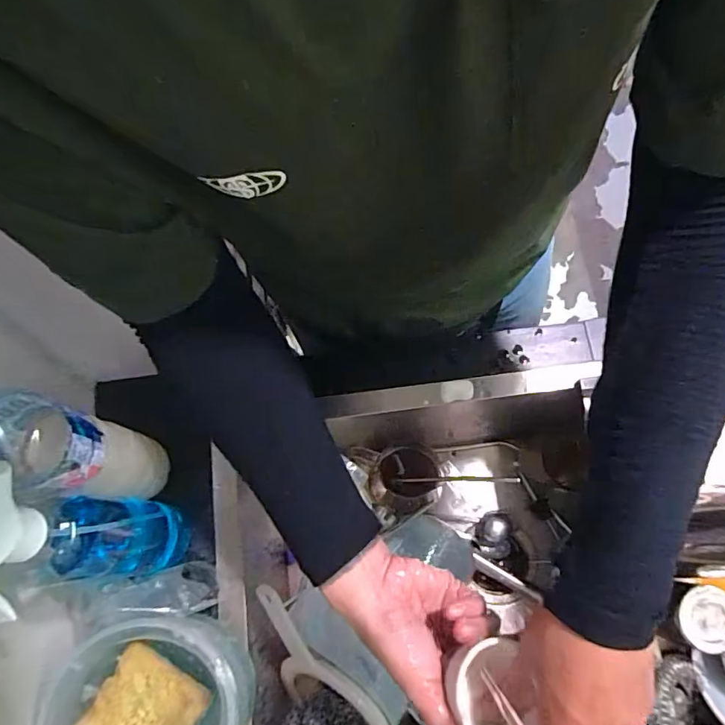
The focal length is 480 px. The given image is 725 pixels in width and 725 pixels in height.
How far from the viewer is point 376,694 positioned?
413mm

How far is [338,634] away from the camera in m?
0.436

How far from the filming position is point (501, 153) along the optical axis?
0.265 m

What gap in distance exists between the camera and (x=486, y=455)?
661 mm

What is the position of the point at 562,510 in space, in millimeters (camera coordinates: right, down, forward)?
(275, 201, 611)

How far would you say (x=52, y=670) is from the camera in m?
0.374

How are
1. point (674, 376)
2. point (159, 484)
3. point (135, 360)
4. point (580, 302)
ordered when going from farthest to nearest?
point (580, 302)
point (135, 360)
point (159, 484)
point (674, 376)

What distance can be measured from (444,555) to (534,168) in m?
0.415

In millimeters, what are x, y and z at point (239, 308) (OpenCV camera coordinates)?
(-84, -36, 360)

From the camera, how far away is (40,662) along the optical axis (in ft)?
1.197

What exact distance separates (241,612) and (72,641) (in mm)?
132

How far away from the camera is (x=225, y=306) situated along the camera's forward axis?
353mm

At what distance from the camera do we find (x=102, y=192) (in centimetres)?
25.4

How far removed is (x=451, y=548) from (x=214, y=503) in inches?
10.31

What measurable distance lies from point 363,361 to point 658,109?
0.390 metres

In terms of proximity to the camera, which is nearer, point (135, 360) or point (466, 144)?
point (466, 144)

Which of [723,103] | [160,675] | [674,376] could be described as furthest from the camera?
[160,675]

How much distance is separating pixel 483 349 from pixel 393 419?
0.506 ft

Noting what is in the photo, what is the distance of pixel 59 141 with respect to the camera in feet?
0.741

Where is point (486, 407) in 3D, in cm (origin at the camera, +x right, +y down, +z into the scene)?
(18.9, 6.9, 69.3)

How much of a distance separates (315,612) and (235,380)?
246 mm

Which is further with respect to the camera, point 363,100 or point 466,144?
point 466,144

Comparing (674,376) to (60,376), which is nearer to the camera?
(674,376)
